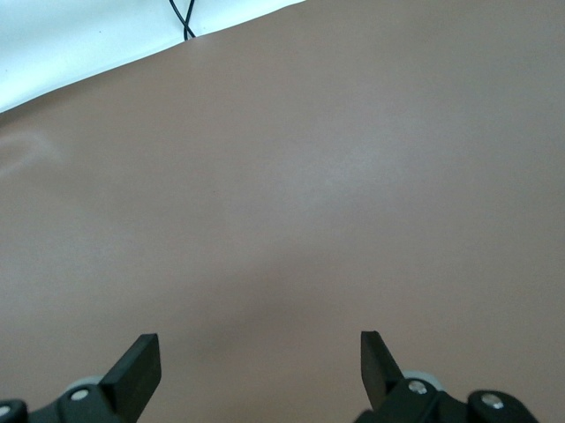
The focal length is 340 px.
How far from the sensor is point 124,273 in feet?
2.159

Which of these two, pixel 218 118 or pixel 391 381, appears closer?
pixel 391 381

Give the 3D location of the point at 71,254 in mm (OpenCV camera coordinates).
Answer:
(-419, 81, 664)

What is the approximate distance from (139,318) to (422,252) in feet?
1.802

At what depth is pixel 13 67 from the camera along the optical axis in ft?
2.169

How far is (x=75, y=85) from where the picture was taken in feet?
2.175

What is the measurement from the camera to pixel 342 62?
631mm

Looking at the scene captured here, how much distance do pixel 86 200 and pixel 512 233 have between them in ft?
2.640

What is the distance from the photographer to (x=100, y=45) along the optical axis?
65.6 centimetres

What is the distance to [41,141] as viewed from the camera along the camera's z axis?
667 mm

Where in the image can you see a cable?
(181, 18)

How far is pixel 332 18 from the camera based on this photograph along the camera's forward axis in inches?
24.89

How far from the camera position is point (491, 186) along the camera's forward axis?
617 mm

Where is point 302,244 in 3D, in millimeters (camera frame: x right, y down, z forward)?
(33, 59, 638)

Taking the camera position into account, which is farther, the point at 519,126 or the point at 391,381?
the point at 519,126

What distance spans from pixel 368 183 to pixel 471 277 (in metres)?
0.254

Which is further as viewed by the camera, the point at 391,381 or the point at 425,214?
the point at 425,214

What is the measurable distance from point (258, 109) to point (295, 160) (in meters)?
0.119
